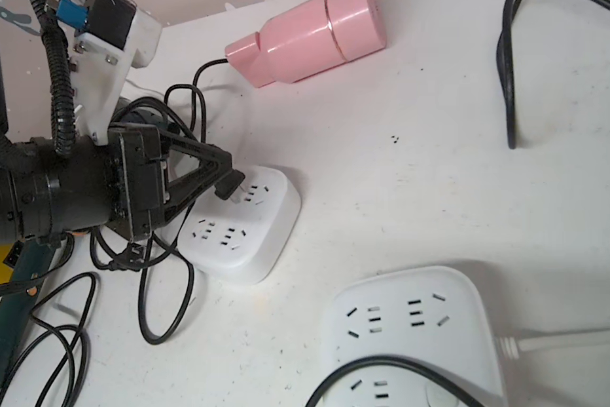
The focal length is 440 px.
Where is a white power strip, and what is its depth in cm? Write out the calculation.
Pixel: (233, 233)
Edge pixels: (213, 275), (268, 167)
Apparent size = √((268 − 213)² + (275 − 167)²) = 121 px
Actual size ≈ 10.0 cm
Distance = focal length × actual size ÷ apparent size = 440 × 10.0 ÷ 121 = 36.4 cm
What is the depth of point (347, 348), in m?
0.269
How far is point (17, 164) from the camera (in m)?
0.246
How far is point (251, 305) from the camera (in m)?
0.361
